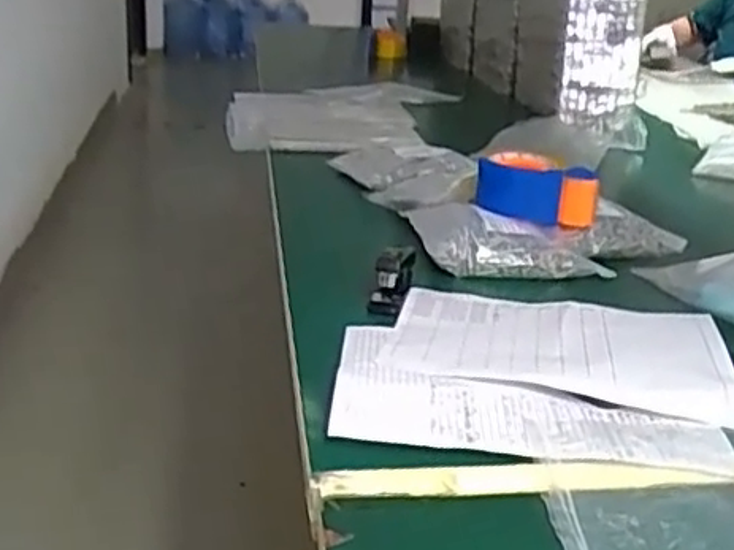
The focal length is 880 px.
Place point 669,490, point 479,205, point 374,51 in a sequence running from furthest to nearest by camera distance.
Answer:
point 374,51
point 479,205
point 669,490

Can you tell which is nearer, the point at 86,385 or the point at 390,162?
the point at 390,162

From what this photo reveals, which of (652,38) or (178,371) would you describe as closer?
(178,371)

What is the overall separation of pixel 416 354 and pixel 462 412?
4.13 inches

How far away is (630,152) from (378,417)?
1196mm

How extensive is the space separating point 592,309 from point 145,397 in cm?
161.8

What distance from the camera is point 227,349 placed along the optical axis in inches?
90.24

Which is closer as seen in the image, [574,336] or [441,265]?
[574,336]

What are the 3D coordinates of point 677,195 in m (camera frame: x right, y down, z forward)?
(0.542, -0.138, 1.524)

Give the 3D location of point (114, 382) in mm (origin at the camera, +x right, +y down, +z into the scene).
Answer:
(-640, 274, 2270)

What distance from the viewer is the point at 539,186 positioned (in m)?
1.01

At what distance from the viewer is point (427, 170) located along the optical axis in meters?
1.21

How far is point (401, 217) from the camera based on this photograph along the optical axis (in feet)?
3.68

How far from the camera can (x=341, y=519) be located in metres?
0.55

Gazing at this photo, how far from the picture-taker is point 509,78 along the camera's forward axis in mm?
2059

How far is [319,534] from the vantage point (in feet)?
1.79

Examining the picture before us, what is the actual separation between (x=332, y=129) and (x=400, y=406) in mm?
970

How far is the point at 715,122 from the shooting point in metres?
1.95

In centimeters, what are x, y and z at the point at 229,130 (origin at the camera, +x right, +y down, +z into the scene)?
(-23.3, -24.5, 150.0)

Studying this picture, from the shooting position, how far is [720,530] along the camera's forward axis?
0.56 m

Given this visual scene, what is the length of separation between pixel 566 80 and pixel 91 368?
1387 millimetres

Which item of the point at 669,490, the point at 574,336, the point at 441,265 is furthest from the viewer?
the point at 441,265

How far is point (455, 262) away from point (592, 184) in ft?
0.60
